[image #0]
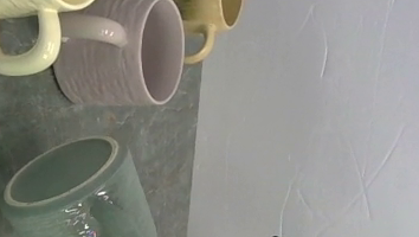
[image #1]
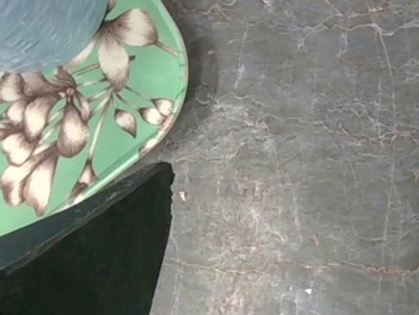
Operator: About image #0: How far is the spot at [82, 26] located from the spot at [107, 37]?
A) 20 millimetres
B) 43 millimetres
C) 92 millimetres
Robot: A
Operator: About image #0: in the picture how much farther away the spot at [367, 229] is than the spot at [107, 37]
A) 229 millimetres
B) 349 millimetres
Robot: B
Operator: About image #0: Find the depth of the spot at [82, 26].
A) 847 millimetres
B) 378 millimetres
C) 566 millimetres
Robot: B
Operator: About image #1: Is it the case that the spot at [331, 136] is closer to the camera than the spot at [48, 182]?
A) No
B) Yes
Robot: B
